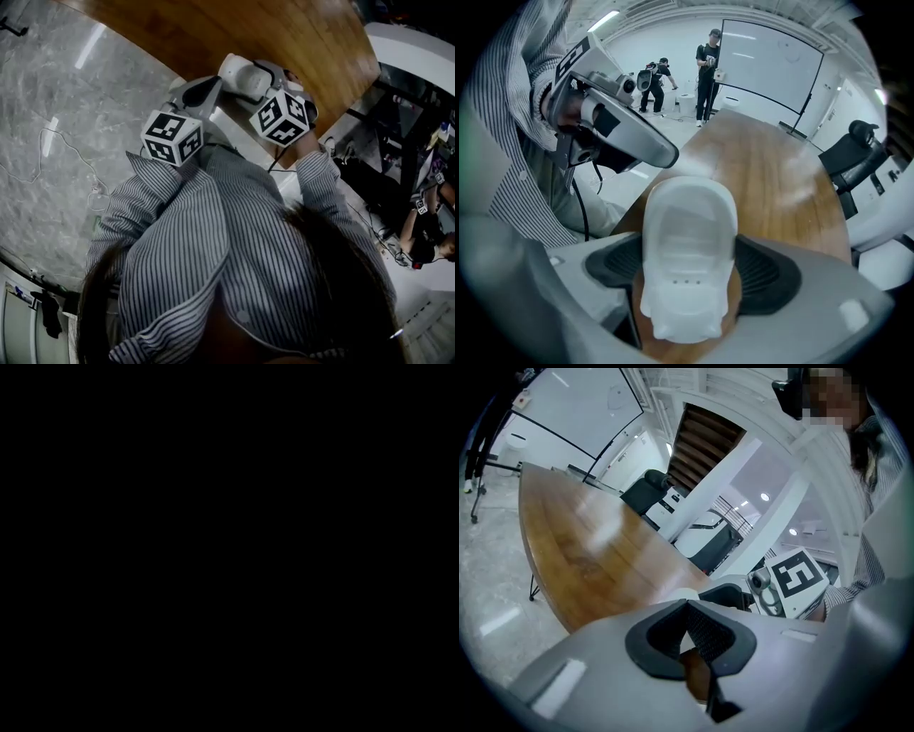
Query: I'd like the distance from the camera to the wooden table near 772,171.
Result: Around 8.8 in
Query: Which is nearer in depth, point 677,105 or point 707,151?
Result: Point 707,151
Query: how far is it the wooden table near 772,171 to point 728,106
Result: Around 99.4 in
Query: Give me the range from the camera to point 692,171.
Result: Around 8.1 in
